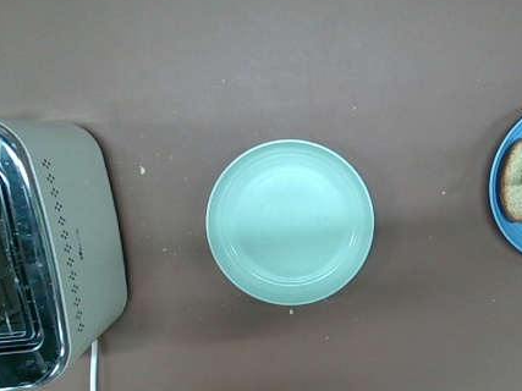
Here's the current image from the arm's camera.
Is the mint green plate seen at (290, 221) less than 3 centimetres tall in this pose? yep
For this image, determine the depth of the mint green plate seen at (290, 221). 58.0 centimetres
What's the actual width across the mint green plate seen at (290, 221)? 19.9 centimetres
